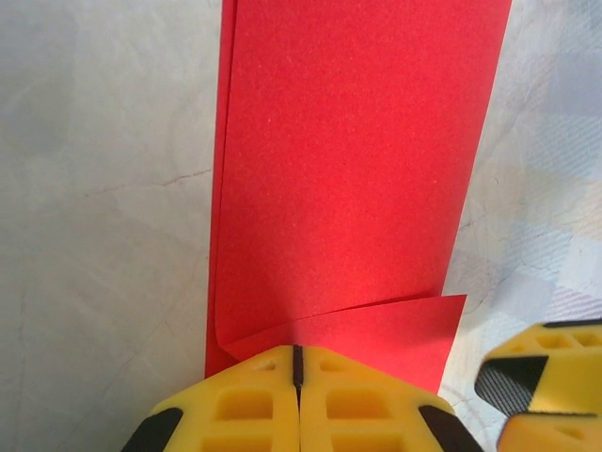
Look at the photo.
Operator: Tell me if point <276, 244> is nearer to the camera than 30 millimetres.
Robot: no
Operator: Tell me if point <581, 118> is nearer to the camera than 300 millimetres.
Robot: yes
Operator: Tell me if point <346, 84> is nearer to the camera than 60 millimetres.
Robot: no
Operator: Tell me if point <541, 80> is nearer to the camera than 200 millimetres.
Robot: yes
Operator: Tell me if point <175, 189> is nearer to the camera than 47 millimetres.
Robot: no
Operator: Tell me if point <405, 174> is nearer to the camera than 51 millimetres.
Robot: no
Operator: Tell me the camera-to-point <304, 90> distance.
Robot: 74 millimetres, roughly.
